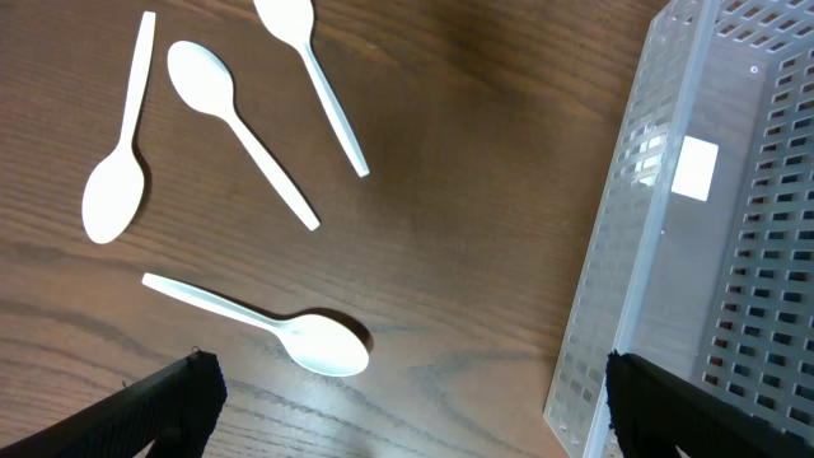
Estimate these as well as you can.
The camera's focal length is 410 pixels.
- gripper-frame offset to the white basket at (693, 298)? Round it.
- right by 21 cm, then down by 11 cm, then forward by 18 cm
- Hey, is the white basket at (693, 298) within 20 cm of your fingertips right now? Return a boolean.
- false
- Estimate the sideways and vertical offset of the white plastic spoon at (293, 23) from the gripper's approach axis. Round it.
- left by 8 cm, then up by 8 cm
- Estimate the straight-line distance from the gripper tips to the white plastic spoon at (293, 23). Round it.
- roughly 28 cm
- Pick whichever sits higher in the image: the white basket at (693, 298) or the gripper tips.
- the white basket at (693, 298)
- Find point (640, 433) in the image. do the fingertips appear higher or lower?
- higher
